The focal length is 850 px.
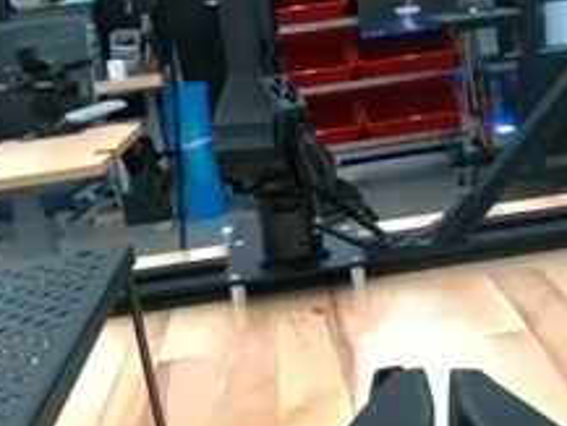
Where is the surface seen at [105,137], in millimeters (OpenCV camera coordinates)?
(-497, -211, 2487)

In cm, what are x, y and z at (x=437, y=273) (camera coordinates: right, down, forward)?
(13.9, 5.4, 74.8)

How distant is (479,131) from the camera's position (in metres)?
4.67

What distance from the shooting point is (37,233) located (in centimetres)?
250.6

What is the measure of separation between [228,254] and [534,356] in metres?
0.36

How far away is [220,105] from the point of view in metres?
0.72

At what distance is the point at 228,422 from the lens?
21.22 inches

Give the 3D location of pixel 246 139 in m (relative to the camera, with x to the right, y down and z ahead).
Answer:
(-0.028, -0.059, 0.707)

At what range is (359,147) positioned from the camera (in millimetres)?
4874

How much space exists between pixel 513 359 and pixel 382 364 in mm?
91

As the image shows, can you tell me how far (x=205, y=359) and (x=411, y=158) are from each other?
4.35 m

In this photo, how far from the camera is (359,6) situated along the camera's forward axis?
15.147ft

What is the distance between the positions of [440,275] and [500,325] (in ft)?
0.43

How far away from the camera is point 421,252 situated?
2.502 ft

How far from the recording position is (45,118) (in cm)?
274.3

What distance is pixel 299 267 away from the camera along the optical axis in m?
0.76
